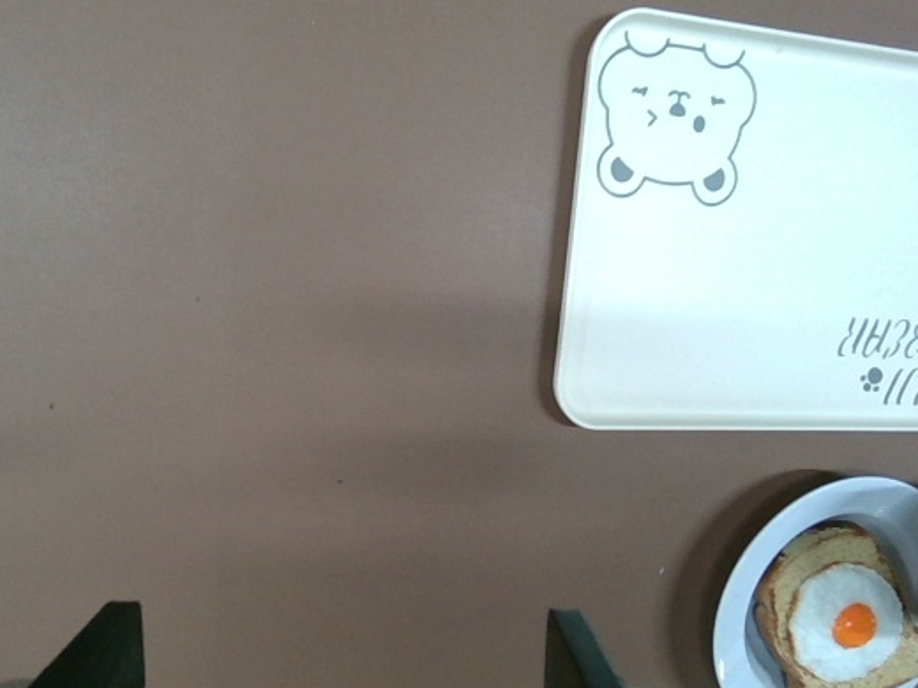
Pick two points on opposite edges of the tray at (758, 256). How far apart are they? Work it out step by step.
True size: about 27.2 cm
Edges: (750, 427), (754, 27)
Apparent size = sqrt((754 - 750)^2 + (427 - 27)^2) = 400 px
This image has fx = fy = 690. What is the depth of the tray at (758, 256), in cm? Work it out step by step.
Depth = focal length * true size / apparent size = 690 * 27.2 / 400 = 46.9 cm
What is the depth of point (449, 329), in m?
0.441
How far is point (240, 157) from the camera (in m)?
0.395
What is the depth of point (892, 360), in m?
0.516
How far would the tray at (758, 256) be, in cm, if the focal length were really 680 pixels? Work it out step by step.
Depth = focal length * true size / apparent size = 680 * 27.2 / 400 = 46.2 cm
